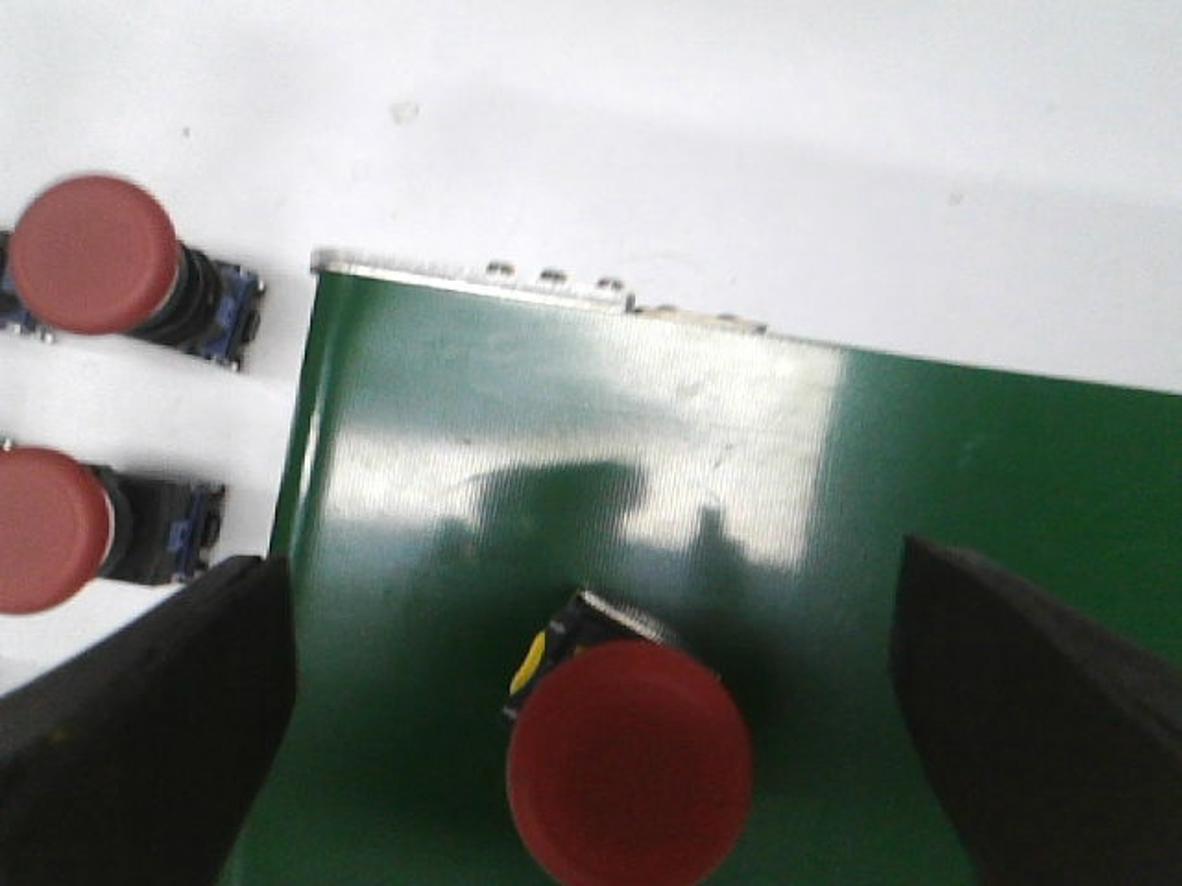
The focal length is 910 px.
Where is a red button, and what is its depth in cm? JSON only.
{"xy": [630, 761], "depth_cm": 14.4}
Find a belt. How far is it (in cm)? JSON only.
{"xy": [741, 480], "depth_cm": 21.9}
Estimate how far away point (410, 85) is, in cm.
29.7
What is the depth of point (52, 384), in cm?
28.3
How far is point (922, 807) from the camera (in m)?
0.212
